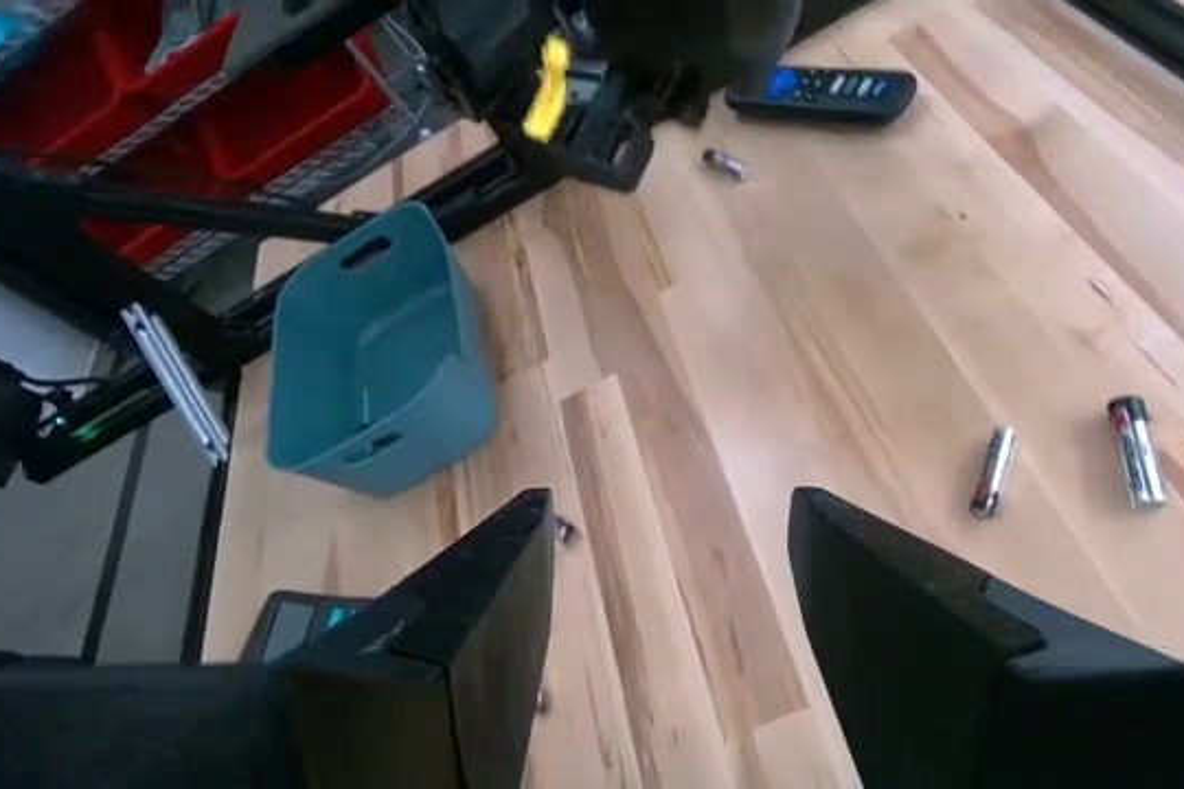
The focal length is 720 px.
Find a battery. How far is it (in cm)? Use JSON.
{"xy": [1130, 417], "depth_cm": 31.5}
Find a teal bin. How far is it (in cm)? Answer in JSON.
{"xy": [428, 402], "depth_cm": 43.2}
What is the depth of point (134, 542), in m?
1.984
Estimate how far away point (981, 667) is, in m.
0.061
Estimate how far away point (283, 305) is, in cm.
54.8
